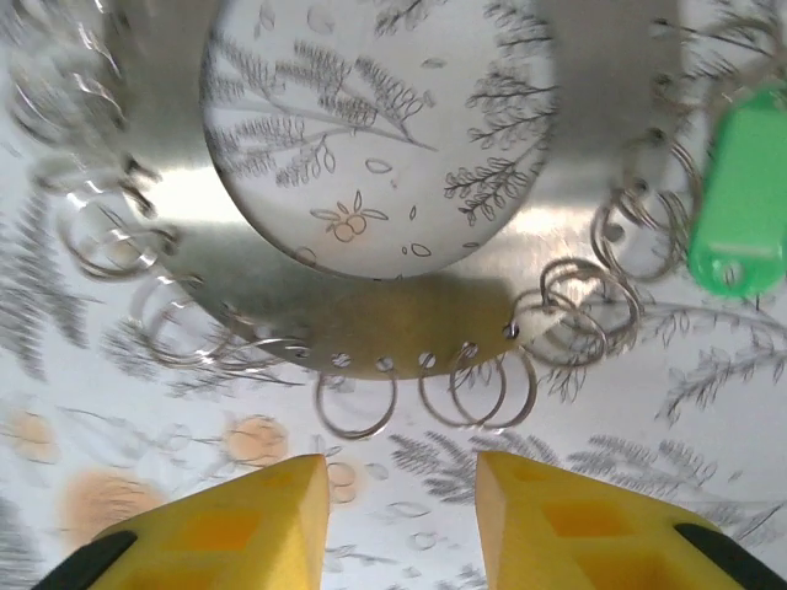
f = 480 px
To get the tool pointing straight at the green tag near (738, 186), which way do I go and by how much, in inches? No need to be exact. 3 inches to the right / 2 inches up
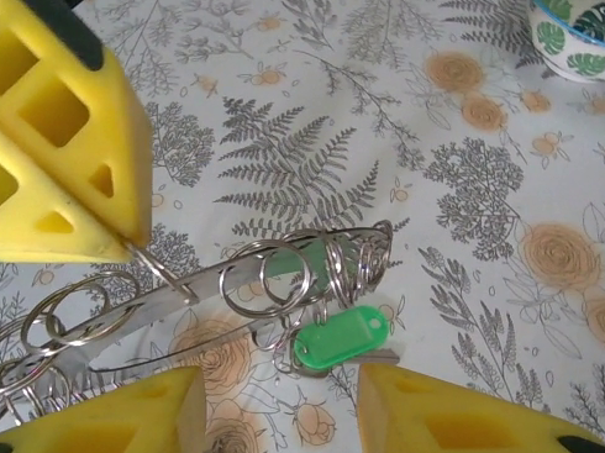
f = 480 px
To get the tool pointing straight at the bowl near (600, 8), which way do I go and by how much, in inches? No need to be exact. 9 inches to the right / 2 inches up
